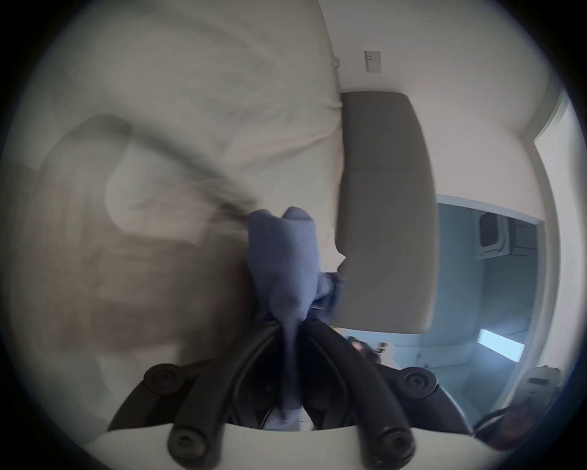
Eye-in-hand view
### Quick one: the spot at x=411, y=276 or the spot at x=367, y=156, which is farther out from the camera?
the spot at x=367, y=156

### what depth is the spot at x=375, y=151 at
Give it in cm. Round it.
77 cm

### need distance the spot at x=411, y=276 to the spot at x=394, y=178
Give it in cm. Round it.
45 cm

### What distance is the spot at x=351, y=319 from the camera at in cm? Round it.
66 cm

